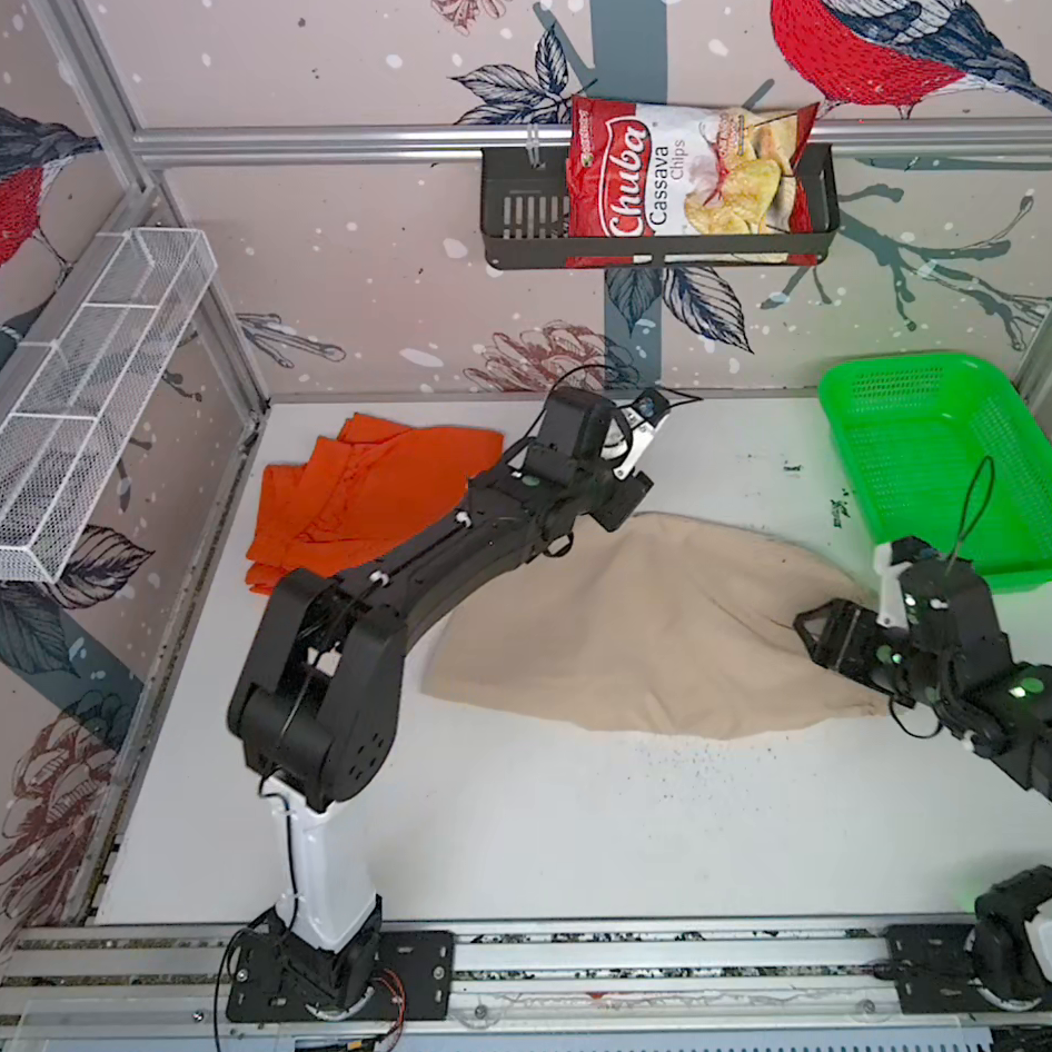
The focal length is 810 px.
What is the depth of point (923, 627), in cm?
65.7
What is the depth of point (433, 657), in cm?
95.9
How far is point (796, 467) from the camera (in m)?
1.143
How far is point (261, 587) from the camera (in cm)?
101.4
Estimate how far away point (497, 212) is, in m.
0.955
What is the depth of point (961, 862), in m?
0.821
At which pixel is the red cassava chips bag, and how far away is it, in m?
(639, 168), 0.889 m
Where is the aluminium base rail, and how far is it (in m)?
(686, 981), 0.759 m
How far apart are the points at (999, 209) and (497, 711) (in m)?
0.885
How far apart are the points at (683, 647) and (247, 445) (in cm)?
74.2
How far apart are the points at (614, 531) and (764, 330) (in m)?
0.499
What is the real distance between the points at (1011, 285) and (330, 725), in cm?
106.2
